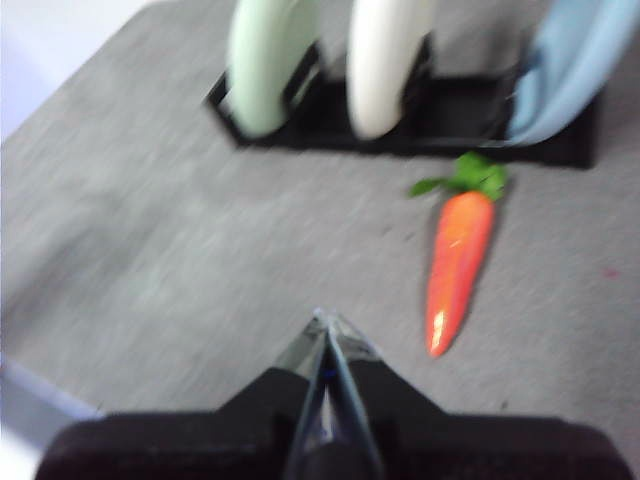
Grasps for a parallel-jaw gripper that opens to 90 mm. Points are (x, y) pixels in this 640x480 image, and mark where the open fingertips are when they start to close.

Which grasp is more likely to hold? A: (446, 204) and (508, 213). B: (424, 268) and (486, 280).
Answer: B

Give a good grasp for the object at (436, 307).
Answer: [[422, 269], [487, 283]]

